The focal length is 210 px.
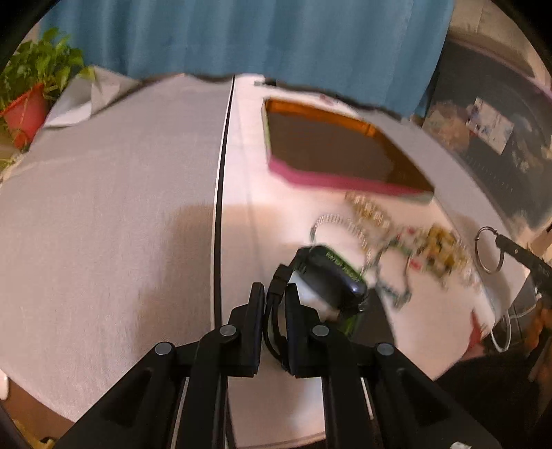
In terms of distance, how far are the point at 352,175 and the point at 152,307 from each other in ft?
0.821

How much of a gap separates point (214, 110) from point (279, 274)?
1.071 ft

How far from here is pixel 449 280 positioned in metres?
0.170

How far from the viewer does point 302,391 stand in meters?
0.099

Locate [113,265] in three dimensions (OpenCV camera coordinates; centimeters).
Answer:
(-12.0, 2.3, 12.3)

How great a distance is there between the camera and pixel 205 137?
0.249 m

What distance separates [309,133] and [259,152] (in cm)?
11.9

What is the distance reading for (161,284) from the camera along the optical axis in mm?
125

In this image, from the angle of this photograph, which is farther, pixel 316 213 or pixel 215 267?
pixel 316 213

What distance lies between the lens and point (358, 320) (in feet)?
0.435

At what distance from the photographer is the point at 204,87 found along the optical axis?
1.357 ft

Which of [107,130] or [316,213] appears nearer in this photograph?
[316,213]

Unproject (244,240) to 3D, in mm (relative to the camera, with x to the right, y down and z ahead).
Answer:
(-23, 4, 160)

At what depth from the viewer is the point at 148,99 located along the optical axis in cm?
34.0

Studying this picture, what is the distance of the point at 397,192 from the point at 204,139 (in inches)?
9.91

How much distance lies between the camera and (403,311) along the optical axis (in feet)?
0.464

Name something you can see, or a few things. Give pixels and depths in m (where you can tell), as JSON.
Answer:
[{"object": "blue curtain", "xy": [276, 35]}, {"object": "white cloth", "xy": [104, 207], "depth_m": 0.152}, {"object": "watch", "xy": [331, 280], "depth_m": 0.118}, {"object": "pink-edged box", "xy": [328, 152], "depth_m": 0.274}, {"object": "potted plant", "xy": [31, 93]}]

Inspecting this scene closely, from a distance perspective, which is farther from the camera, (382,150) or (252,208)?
(382,150)
